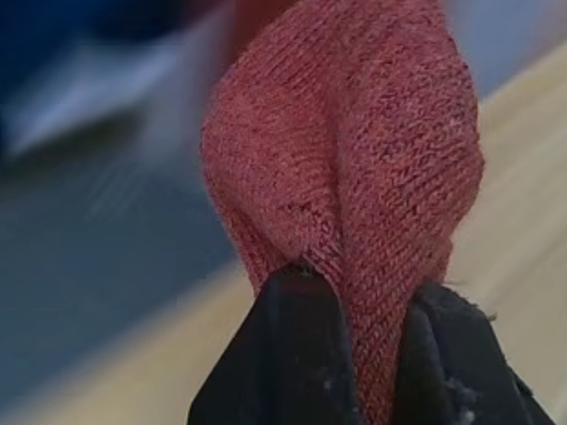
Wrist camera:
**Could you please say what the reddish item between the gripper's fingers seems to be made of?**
It seems to be made of knitted fabric.

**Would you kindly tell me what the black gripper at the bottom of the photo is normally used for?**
It is normally used for grasping and holding objects.

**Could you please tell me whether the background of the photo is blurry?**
Yes, it is blurry.

**what is distance of the rust-red sock located at 340,148 to the camera
Report lengths in millimetres.**
About 93 millimetres.

**Tell me the distance from the viewpoint to the spot at pixel 425,24. Report lengths in millimetres.**
About 98 millimetres.

